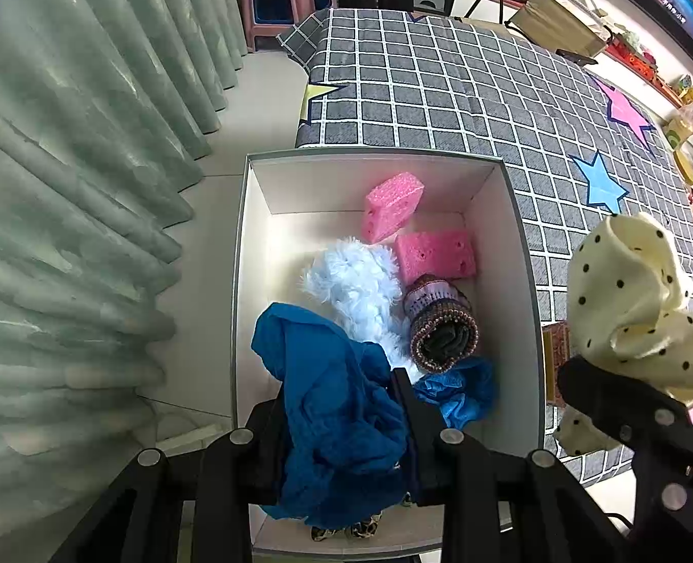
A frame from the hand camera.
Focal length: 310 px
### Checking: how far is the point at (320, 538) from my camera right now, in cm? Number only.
16.0

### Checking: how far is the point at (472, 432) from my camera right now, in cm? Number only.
24.6

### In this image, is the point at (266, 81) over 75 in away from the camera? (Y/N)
N

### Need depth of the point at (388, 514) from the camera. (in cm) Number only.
20.0

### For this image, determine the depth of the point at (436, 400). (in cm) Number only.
22.7

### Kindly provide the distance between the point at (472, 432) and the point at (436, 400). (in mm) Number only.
65

